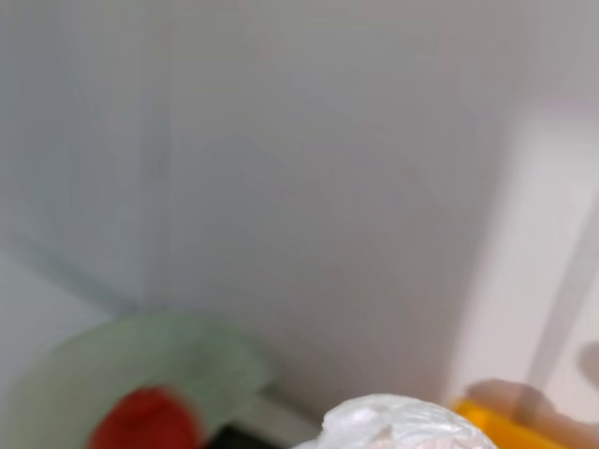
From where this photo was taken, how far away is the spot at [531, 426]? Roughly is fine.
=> ~42 cm
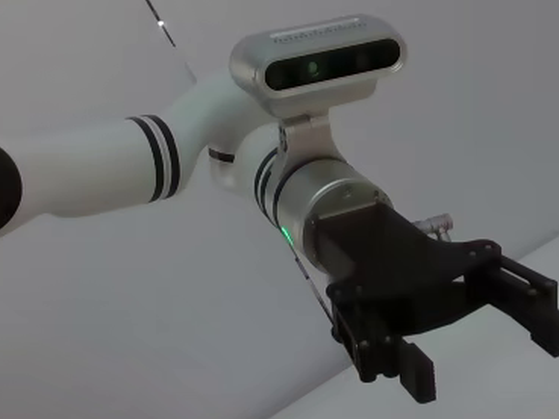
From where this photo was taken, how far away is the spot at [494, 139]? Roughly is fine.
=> ~97 cm
